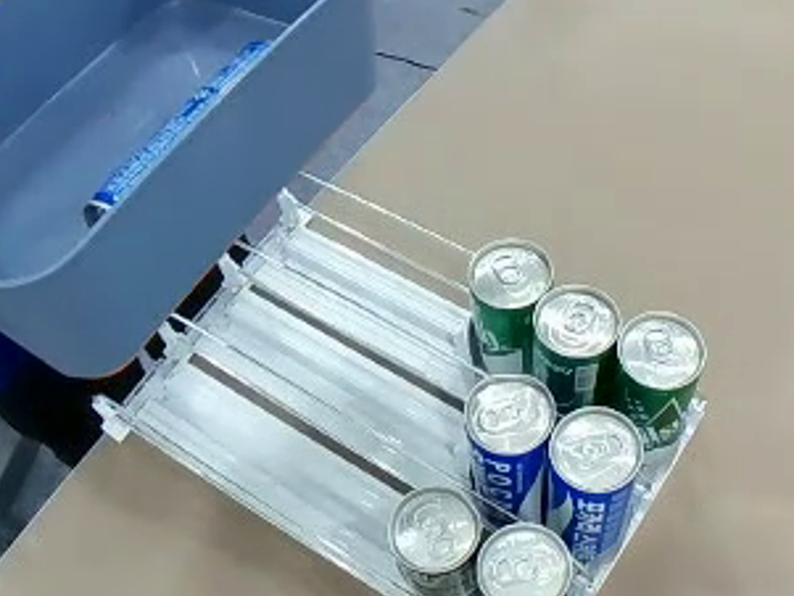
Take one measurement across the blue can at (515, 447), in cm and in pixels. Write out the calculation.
Real size ≈ 4.4 cm
Edge pixels: (469, 454), (545, 444)
Size in the image = √((545 - 469)² + (454 - 444)²) = 77 px
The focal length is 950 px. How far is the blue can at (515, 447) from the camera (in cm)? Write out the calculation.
Distance = focal length × real size / size in the image = 950 × 4.4 / 77 = 54.3 cm
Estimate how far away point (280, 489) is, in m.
0.669
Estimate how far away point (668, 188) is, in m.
0.765
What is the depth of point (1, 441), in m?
1.687
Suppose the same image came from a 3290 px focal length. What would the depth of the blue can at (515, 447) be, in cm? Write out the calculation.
Distance = focal length × real size / size in the image = 3290 × 4.4 / 77 = 188.0 cm
